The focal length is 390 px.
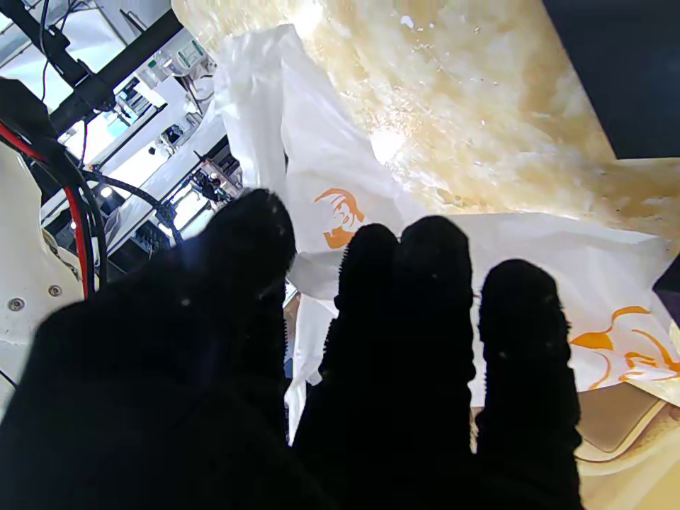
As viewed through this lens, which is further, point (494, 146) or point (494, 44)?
point (494, 146)

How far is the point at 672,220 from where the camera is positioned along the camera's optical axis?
0.814ft

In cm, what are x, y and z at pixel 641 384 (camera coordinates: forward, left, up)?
(45.8, -34.6, -14.9)

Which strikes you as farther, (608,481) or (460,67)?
(608,481)

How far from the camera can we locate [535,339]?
110 millimetres

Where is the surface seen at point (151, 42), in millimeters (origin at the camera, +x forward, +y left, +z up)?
(671, 336, 376)

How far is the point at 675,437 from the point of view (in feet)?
1.425

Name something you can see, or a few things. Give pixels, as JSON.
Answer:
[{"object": "bag", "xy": [366, 163]}]

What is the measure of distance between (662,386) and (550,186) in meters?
0.283

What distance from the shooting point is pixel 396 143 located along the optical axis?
1.444ft

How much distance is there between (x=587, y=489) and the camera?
0.436 metres

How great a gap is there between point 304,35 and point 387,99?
115mm

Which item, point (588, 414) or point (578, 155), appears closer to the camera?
point (578, 155)

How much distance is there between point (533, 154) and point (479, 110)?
0.052 meters

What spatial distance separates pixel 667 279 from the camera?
0.600 ft

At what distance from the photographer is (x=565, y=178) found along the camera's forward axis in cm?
28.8

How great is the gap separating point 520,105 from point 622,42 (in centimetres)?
10.3

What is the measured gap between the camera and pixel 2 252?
202 mm
